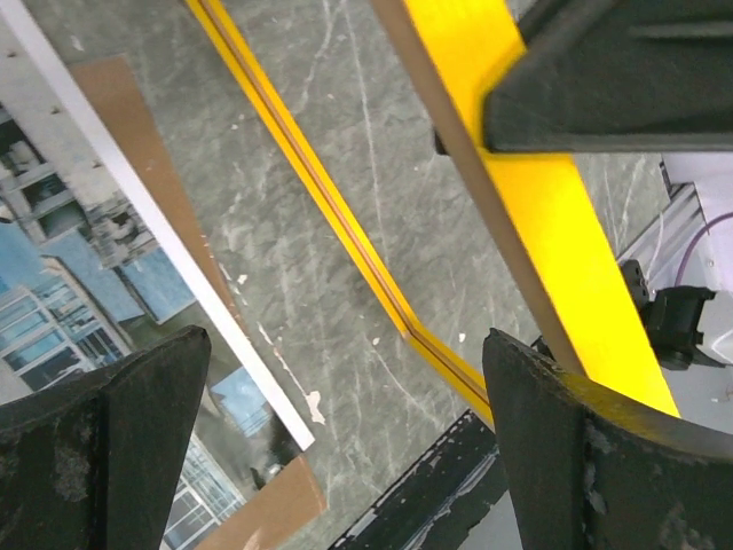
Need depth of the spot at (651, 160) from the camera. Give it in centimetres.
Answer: 69.5
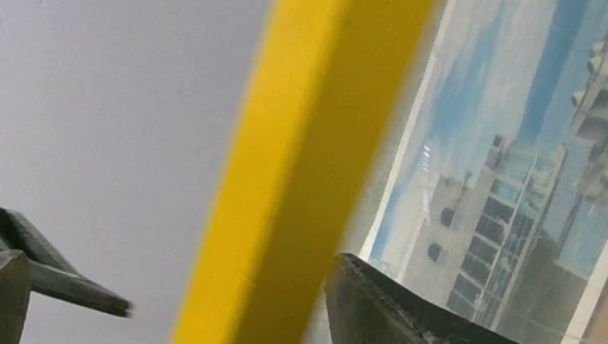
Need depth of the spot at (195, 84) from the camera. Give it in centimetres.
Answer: 73.2
